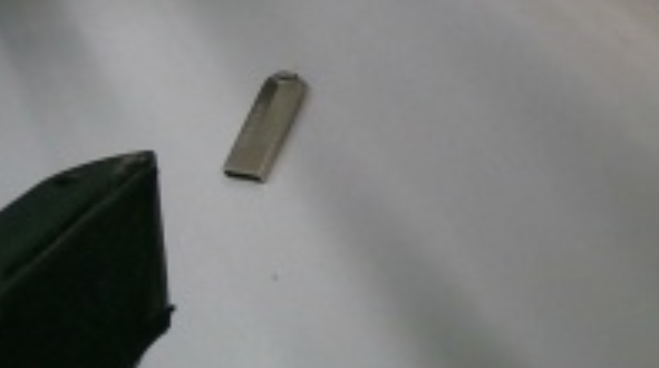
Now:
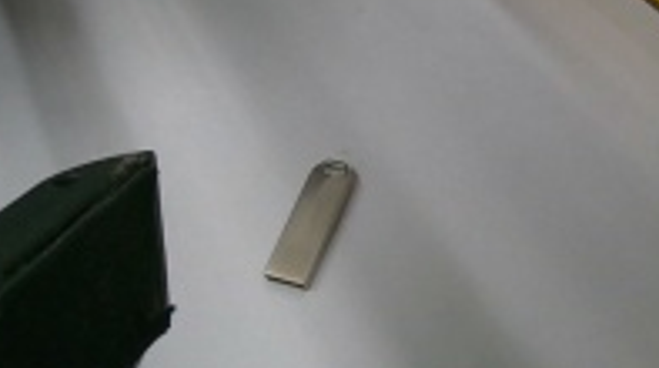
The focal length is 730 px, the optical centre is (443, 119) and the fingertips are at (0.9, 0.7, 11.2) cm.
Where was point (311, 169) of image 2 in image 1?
[263, 80]
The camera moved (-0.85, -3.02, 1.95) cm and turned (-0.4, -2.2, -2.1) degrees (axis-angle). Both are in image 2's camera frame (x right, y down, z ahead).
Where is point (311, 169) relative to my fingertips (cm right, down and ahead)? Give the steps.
In image 1: (263, 80)
Lens distortion: small
Corrected for the turn = (263, 80) rotated by (0.4, 2.2, 2.1) degrees = (294, 69)
Parallax in y = 69 - 169 = -100 px
Pixels from centre = 69 - 119 = -50 px
Depth = (focal length * move down - pixels from centre * move ahead) / parallax = (730 * (-3.02) - (-50) * 1.95) / (-100) = (-2204.6 - (-97.5)) / (-100) = -2107.1 / (-100) = 21.1 cm
Right of the camera = (x - centre x) * depth / focal length = (311 - 443) * 21.1 / 730 = -3.8 cm
Down from the camera = (y - centre y) * depth / focal length = (169 - 119) * 21.1 / 730 = 1.4 cm
Offset = (right, down, depth) - fingertips = (-3.8, 1.4, 21.1) - (0.9, 0.7, 11.2) = (-4.7, 0.7, 9.9) cm
Is that point where the fingertips would close? no
